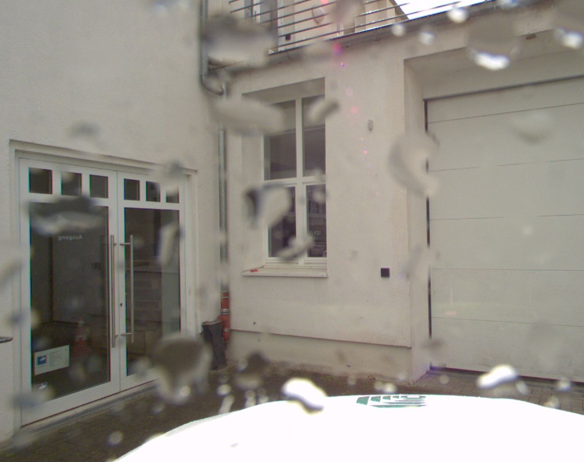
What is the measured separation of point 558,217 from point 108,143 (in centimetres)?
501

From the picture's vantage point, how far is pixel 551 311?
435 centimetres

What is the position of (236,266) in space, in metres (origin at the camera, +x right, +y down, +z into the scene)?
(-0.70, 0.48, 6.16)

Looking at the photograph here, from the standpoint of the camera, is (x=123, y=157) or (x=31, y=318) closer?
(x=31, y=318)

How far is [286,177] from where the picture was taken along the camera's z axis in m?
6.12

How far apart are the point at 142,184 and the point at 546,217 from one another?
473cm

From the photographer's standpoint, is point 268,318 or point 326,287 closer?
point 326,287

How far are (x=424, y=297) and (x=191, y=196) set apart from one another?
10.9 ft

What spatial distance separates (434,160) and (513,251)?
1489 millimetres

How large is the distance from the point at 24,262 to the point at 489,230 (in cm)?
476

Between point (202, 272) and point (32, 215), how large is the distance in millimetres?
2034

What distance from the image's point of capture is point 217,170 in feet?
20.9

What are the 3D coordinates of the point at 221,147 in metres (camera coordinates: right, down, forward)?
(-0.89, -1.11, 6.18)

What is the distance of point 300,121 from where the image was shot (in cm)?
604

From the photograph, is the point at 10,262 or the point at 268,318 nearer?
the point at 10,262

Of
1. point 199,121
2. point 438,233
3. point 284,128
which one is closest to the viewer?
point 438,233

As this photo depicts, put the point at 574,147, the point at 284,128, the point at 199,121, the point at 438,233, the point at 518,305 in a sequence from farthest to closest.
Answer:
the point at 284,128, the point at 199,121, the point at 438,233, the point at 518,305, the point at 574,147

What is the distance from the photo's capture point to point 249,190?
6.25 meters

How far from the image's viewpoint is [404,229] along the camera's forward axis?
4.71 m

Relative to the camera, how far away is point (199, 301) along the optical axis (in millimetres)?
5996

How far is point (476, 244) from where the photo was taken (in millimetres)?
4838

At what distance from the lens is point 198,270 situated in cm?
609

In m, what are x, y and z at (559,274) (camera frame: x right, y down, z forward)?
(3.02, 0.49, 4.31)
